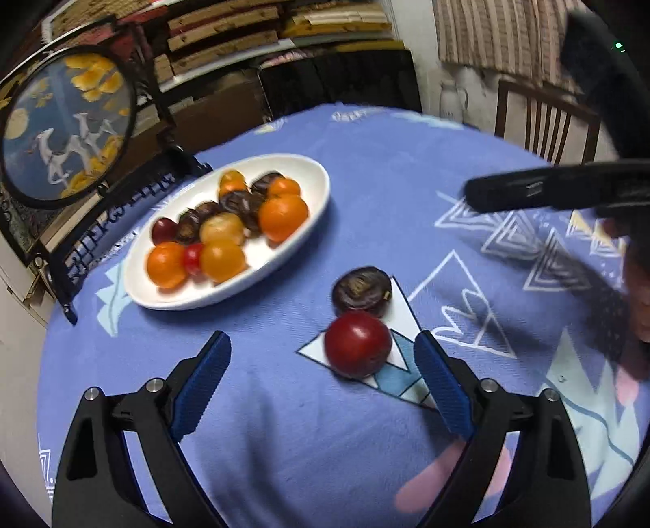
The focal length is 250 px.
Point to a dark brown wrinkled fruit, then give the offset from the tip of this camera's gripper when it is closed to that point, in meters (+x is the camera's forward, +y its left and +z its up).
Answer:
(362, 291), offset (0.030, -0.027, 0.020)

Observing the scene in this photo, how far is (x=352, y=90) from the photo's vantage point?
109.1 cm

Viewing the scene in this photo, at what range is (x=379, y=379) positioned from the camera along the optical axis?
139mm

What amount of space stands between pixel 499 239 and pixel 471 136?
265 mm

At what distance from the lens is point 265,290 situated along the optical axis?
8.06 inches

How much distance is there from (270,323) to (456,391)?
0.462 ft

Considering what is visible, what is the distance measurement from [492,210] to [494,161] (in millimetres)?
273

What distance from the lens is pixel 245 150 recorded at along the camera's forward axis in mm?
488

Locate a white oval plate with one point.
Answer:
[256,256]

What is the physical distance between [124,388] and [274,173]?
0.968 feet

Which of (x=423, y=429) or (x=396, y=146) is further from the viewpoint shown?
(x=396, y=146)

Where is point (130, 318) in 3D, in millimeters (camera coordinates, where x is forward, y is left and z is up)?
(213, 211, -56)

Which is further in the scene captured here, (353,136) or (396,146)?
(353,136)

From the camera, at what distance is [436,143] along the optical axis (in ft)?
1.093

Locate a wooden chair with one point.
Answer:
(544, 122)

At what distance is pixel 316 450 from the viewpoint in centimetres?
11.5

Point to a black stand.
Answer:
(65, 126)

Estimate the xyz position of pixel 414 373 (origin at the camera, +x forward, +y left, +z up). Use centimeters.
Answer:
(13.6, -5.7, -6.5)

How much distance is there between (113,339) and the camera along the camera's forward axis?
0.649 feet

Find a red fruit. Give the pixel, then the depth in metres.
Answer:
(358, 344), 0.124 metres

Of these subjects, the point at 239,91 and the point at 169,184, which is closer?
the point at 169,184

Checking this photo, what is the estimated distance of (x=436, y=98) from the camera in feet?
3.925
